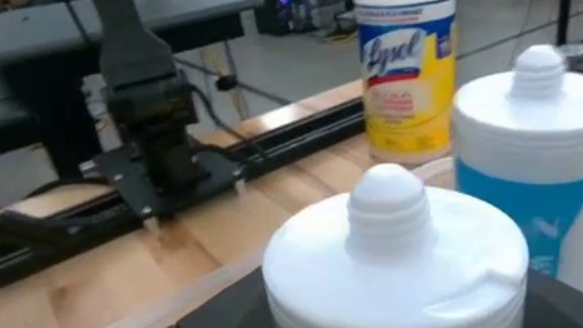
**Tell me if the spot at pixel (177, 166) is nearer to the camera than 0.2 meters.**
no

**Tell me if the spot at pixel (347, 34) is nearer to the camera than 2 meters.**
no

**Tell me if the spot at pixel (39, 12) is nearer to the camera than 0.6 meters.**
no

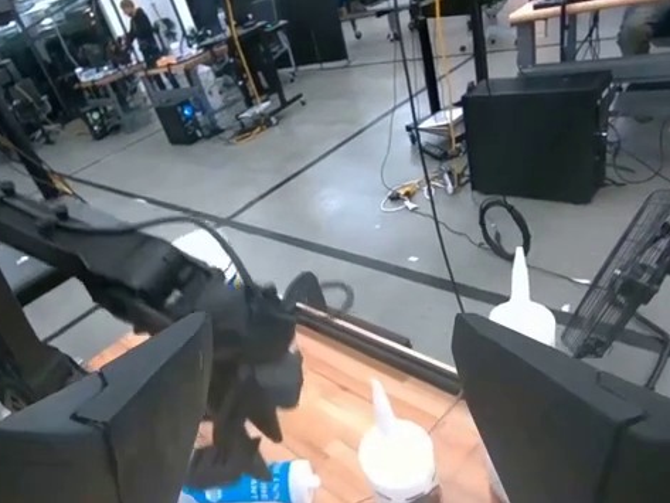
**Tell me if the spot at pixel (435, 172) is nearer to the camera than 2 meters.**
no

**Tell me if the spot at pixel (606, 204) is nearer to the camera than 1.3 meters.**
no

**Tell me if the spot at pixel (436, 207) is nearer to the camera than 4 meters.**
yes

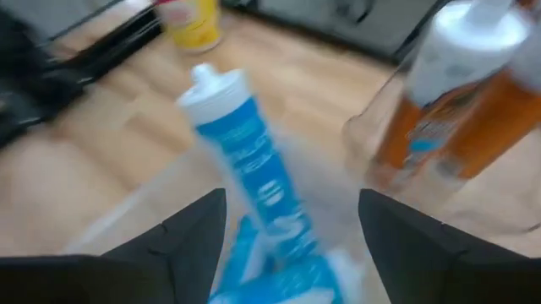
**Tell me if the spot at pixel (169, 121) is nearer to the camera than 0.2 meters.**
no

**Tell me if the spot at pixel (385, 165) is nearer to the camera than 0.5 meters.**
yes

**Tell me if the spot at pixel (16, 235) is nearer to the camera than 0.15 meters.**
no

